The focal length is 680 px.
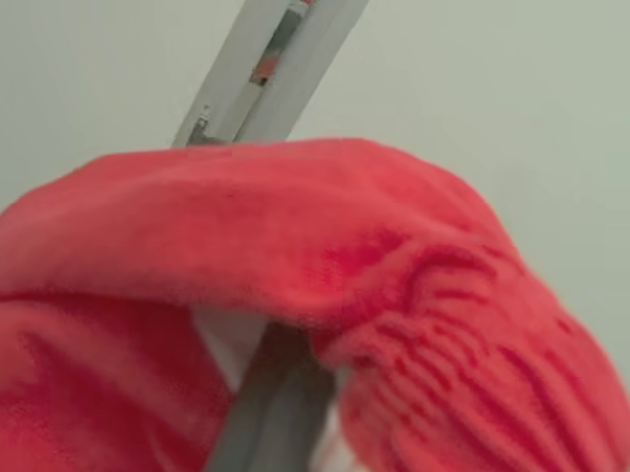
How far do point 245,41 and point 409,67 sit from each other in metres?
0.14

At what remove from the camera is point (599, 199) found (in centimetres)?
69.1

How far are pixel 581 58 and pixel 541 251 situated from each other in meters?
0.21

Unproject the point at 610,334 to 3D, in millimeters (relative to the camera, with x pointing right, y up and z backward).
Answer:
(356, -119, -813)

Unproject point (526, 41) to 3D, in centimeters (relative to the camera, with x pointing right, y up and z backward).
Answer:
(18.5, 16.8, -56.8)

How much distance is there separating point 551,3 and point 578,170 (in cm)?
18.4

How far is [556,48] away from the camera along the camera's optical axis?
578 mm

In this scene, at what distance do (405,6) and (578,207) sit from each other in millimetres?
302

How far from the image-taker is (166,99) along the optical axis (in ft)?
1.74

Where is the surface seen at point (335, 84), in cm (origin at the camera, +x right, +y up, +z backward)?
(1.8, 12.6, -55.5)

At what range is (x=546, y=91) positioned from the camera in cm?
60.1

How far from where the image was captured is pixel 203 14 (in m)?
0.50

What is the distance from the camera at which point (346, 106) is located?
567 millimetres

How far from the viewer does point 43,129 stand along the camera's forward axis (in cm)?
52.1

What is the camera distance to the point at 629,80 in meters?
0.61

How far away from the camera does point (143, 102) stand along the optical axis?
52.7 cm
